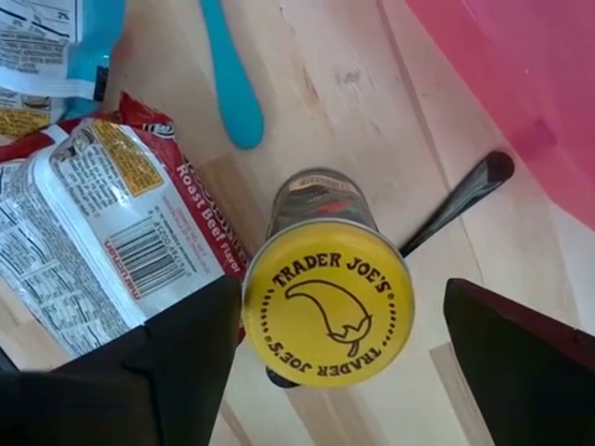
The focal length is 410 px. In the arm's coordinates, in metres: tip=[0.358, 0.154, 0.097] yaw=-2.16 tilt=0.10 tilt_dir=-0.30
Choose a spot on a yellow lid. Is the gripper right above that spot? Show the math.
Yellow lid: pixel (330, 310)
Going straight down, the gripper lands at: (347, 294)
Offset right in the picture ~ -0.004 m
Offset up in the picture ~ -0.004 m
Picture right, in the arm's axes = (cos(yaw), sin(yaw)) = (cos(-2.16), sin(-2.16)) = (-0.556, -0.831)
Picture up, in the arm's axes = (-sin(yaw), cos(yaw)) = (0.831, -0.556)
Move = offset right * picture right + offset up * picture up = -0.004 * (-0.556, -0.831) + (-0.004) * (0.831, -0.556) = (-0.001, 0.006) m
Target = tip + move = (0.358, 0.154) + (-0.001, 0.006) = (0.357, 0.160) m
Distance to move = sqrt((-0.001)**2 + 0.006**2) = 0.006 m
Lined up (within 0.02 m)? 0.006 < 0.02, so yes
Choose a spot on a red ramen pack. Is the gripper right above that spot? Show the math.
Red ramen pack: pixel (71, 236)
Going straight down, the gripper lands at: (347, 294)
Offset right in the picture ~ -0.111 m
Offset up in the picture ~ -0.002 m
Picture right, in the arm's axes = (cos(yaw), sin(yaw)) = (cos(-2.16), sin(-2.16)) = (-0.556, -0.831)
Picture up, in the arm's axes = (-sin(yaw), cos(yaw)) = (0.831, -0.556)
Move = offset right * picture right + offset up * picture up = -0.111 * (-0.556, -0.831) + (-0.002) * (0.831, -0.556) = (0.060, 0.093) m
Target = tip + move = (0.358, 0.154) + (0.060, 0.093) = (0.418, 0.247) m
Distance to move = sqrt(0.060**2 + 0.093**2) = 0.111 m
Lined up (within 0.02 m)? 0.111 >= 0.02, so no
